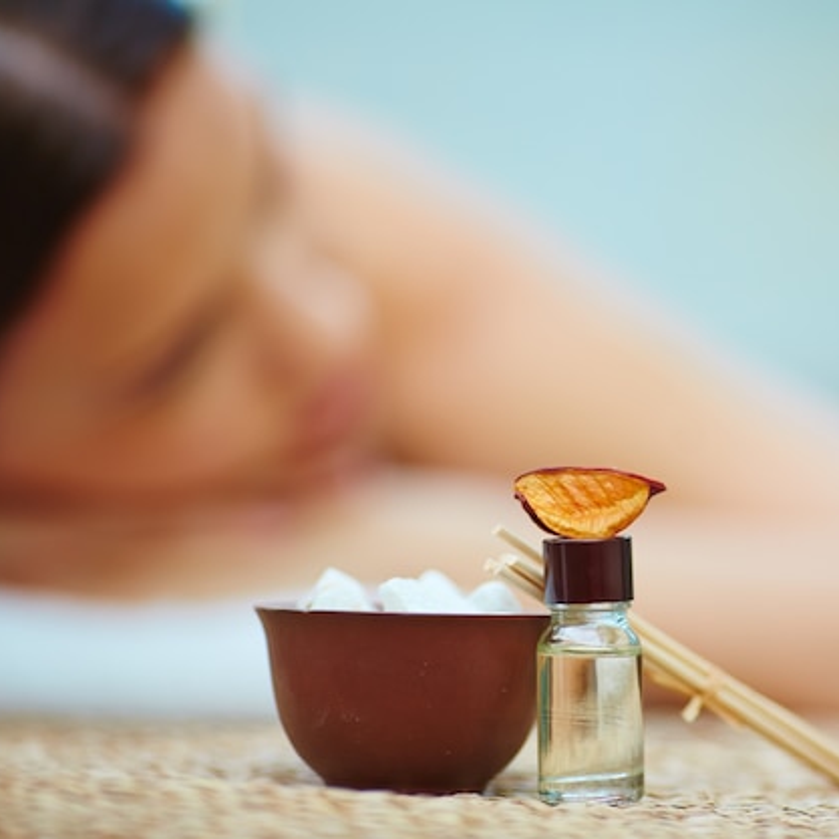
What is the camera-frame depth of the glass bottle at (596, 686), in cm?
73.4
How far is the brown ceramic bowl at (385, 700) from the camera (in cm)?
74.8
